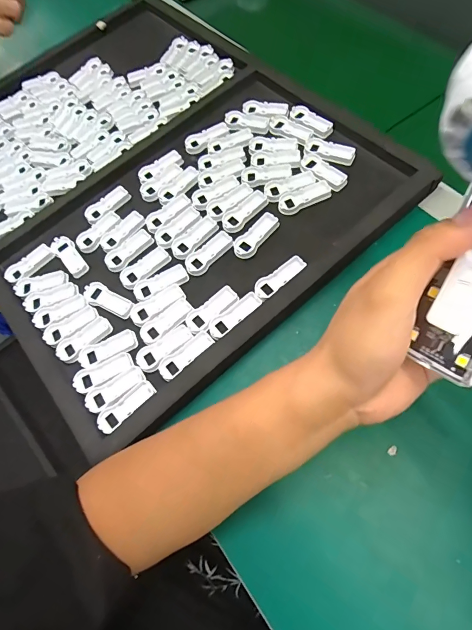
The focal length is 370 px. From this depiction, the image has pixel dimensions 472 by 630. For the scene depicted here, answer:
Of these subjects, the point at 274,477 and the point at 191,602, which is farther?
the point at 191,602

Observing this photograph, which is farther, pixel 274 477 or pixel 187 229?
pixel 187 229

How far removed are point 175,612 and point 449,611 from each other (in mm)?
254

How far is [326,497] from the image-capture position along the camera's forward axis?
0.983 ft

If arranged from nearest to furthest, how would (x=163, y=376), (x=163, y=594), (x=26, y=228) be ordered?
(x=163, y=376), (x=163, y=594), (x=26, y=228)

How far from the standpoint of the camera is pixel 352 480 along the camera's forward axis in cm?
29.6

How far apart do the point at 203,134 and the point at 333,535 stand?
43.4 cm

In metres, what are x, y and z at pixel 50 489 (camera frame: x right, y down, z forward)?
(-0.135, 0.127, 0.272)

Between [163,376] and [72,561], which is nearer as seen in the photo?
[72,561]

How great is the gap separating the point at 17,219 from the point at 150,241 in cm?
17.3

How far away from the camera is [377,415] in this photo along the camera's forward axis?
0.223 metres

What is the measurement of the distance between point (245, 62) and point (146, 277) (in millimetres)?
315

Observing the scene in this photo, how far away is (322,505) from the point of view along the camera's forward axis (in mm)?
300

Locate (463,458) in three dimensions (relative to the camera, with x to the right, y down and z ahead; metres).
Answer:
(0.181, 0.114, 0.296)

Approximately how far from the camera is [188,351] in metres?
0.343

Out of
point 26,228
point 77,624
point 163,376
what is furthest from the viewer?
point 26,228

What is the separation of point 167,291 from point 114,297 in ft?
0.183

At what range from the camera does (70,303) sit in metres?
0.381

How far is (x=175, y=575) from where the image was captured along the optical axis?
0.395m

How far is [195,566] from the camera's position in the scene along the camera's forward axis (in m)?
0.409

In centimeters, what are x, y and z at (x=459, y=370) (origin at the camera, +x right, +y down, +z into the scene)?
(11.6, 2.9, 19.3)

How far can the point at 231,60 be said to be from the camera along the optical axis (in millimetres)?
490

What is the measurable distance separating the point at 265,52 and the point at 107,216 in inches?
19.91
